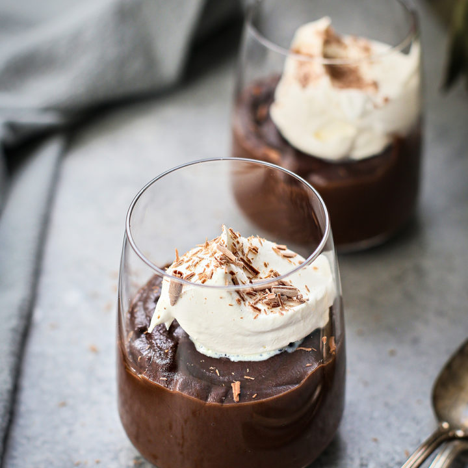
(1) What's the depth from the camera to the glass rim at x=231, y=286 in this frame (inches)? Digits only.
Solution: 13.6
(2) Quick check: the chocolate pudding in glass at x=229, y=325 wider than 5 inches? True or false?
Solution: False.
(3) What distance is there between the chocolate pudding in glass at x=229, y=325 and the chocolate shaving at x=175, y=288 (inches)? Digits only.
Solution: 0.9
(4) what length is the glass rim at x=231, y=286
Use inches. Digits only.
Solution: 2.8
